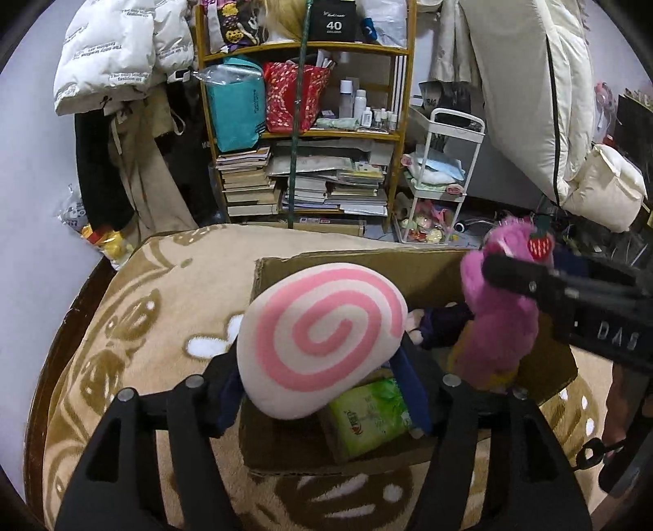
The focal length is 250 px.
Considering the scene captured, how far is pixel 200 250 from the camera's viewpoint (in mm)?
363

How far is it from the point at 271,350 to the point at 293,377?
0.012 meters

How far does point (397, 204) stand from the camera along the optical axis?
102.5cm

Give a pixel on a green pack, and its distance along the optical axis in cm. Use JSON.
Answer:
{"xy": [367, 412], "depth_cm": 16.0}

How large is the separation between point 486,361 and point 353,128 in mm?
849

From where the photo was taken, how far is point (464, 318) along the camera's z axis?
16.8 centimetres

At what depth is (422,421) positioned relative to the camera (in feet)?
0.210

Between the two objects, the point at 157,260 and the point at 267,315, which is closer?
the point at 267,315

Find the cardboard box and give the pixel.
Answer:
(359,262)

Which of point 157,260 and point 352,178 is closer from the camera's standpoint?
point 157,260

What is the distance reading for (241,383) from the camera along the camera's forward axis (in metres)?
0.084

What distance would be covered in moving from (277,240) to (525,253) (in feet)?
1.118

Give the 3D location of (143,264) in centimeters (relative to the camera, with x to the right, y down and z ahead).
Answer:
(-31.0, -0.4, 35.6)

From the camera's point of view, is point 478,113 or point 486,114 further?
point 478,113

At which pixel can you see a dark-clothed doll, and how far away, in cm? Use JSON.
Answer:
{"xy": [441, 326], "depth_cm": 17.0}

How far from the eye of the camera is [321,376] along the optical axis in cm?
8.4

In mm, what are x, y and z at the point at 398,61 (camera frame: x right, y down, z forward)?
(292, -789, 694)

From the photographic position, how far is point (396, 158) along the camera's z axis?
0.839 metres

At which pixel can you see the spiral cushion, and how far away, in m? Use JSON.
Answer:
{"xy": [322, 339], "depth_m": 0.091}

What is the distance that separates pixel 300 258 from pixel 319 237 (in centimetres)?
22.1

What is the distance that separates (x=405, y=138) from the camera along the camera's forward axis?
82.5 centimetres

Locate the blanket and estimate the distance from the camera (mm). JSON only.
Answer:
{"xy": [164, 306], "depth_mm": 282}
